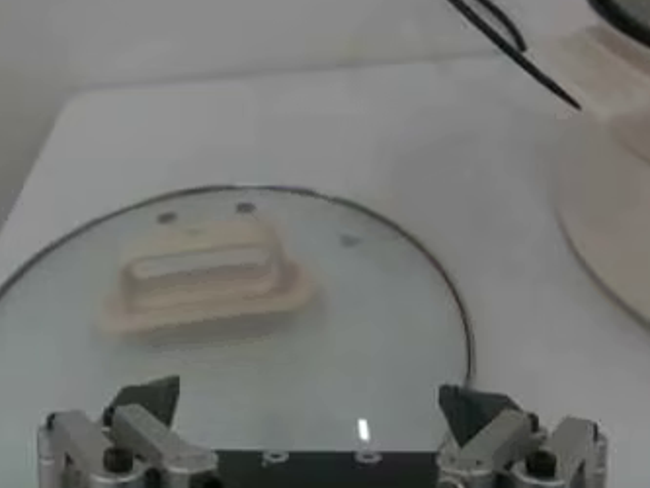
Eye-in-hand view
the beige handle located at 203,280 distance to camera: 339 millimeters
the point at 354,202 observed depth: 458 millimeters
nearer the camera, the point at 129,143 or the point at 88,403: The point at 88,403
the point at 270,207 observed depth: 445 millimeters
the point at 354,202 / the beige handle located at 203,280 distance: 154 millimeters
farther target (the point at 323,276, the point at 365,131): The point at 365,131
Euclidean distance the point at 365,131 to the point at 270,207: 131 millimeters
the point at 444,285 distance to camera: 387 millimeters
